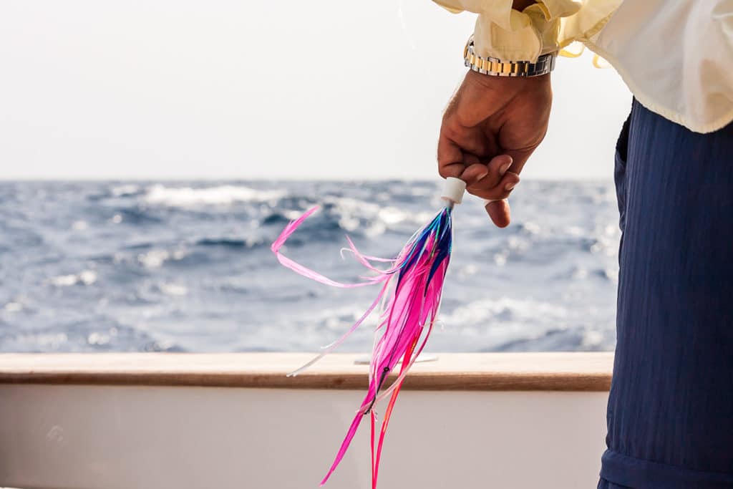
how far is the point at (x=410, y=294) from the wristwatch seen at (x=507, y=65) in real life approx. 19.6 cm
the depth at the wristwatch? approx. 93.2 cm
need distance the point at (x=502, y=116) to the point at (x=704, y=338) approx. 28.0 cm
